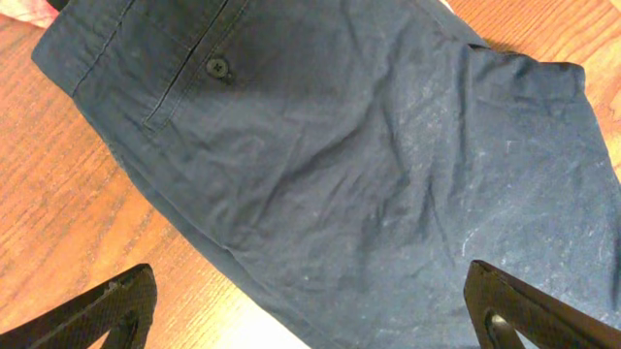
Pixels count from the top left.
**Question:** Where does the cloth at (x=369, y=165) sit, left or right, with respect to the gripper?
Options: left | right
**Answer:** right

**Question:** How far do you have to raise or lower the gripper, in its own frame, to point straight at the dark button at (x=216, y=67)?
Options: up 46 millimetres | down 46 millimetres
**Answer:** up 46 millimetres

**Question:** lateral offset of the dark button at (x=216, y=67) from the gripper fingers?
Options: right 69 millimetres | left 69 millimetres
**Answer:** left 69 millimetres

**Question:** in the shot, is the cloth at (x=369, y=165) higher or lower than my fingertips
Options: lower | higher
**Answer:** higher

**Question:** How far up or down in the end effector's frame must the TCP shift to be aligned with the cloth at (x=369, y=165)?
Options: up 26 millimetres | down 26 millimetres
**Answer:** down 26 millimetres

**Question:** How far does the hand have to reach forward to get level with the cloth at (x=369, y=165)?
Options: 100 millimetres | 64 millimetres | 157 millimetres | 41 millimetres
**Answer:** 157 millimetres

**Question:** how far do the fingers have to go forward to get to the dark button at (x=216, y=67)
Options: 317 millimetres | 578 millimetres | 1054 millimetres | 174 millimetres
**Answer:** 174 millimetres

